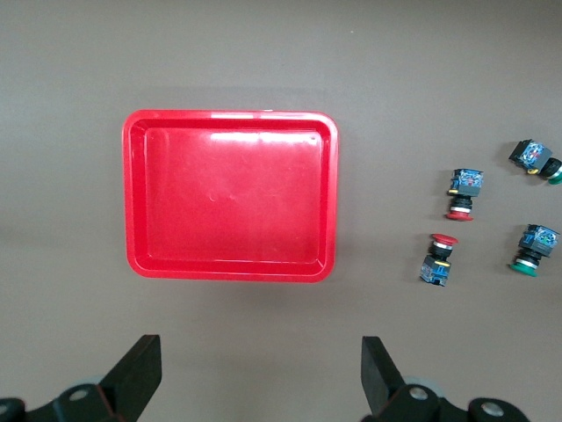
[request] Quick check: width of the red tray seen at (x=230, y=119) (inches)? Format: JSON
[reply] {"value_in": 13.1}
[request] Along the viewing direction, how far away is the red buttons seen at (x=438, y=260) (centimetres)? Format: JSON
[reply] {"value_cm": 54.0}
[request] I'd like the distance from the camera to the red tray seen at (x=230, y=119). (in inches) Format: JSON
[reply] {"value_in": 20.5}
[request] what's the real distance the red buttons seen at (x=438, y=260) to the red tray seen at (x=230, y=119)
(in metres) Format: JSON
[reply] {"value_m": 0.395}
